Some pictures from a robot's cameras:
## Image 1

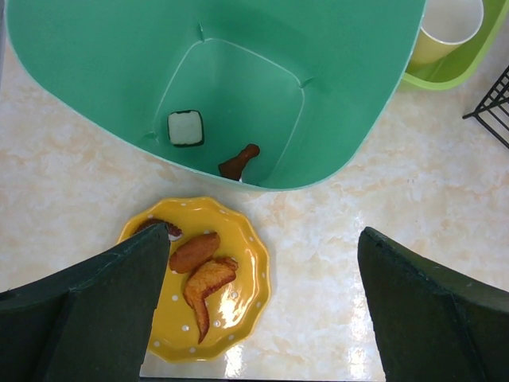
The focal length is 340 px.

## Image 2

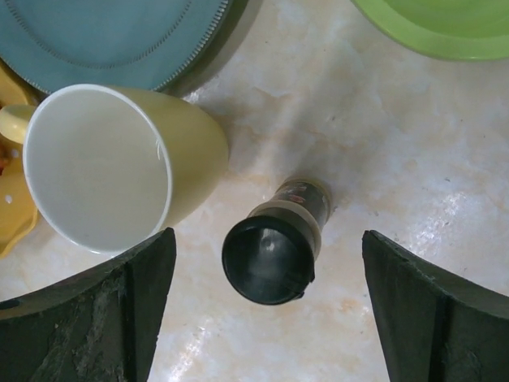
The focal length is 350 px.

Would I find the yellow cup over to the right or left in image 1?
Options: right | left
right

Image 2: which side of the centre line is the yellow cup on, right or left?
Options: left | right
left

